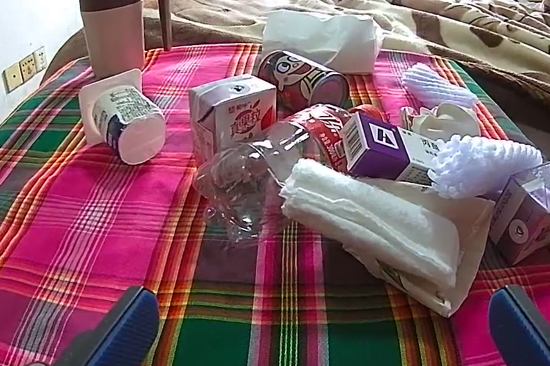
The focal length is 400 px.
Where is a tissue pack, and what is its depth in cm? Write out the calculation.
Pixel: (322, 40)
Endpoints: (262, 37), (380, 46)
Size in pixels = √((380 − 262)² + (46 − 37)²) = 118 px
Actual size ≈ 13.4 cm
Depth = focal length × actual size ÷ size in pixels = 400 × 13.4 ÷ 118 = 45.4 cm
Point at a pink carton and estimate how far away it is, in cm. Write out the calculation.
Pixel: (231, 117)
Endpoints: (190, 128), (275, 103)
Size in pixels = √((275 − 190)² + (128 − 103)²) = 89 px
Actual size ≈ 6.0 cm
Depth = focal length × actual size ÷ size in pixels = 400 × 6.0 ÷ 89 = 27.0 cm
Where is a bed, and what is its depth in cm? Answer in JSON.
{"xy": [25, 246], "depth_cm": 21.3}
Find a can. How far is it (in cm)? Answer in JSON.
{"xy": [302, 78], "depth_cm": 34.4}
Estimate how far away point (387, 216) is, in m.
0.200
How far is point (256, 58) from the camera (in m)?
0.482
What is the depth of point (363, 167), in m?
0.223
